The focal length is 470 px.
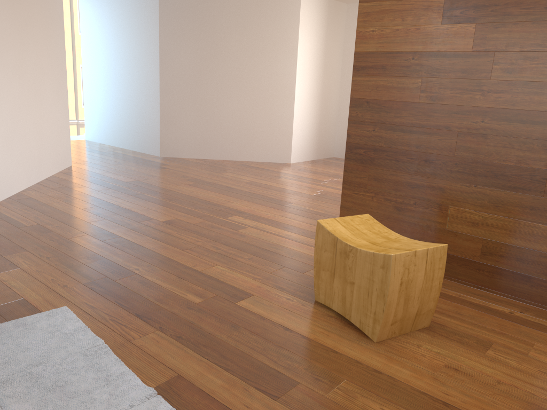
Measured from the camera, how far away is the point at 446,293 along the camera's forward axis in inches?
104

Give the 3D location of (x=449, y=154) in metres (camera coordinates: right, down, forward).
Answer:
(1.01, -0.29, 2.73)

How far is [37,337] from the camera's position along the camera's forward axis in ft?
6.56

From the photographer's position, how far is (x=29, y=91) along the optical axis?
450cm

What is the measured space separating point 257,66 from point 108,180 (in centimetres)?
261

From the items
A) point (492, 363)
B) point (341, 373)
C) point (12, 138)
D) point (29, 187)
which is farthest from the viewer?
point (29, 187)

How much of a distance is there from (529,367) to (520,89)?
53.8 inches

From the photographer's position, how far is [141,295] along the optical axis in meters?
2.44

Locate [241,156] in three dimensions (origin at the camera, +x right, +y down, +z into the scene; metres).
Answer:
(-0.45, -0.68, 6.68)

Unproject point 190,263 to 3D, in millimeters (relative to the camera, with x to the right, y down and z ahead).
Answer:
(-503, 357, 2890)

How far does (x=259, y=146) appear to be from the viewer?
21.8 ft

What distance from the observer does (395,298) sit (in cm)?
204

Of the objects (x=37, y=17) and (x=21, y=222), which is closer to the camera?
(x=21, y=222)

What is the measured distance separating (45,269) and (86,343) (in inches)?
36.1

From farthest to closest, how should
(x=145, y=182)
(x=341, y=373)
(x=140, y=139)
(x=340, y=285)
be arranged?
(x=140, y=139)
(x=145, y=182)
(x=340, y=285)
(x=341, y=373)

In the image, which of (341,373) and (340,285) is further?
(340,285)

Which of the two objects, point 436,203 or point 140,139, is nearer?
point 436,203

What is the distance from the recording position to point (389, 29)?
2.84 m

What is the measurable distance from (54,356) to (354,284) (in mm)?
1297

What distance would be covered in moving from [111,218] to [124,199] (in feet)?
2.03

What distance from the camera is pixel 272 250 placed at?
320 centimetres

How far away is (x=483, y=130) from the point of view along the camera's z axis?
2.58 m

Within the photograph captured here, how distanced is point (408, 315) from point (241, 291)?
2.91 feet
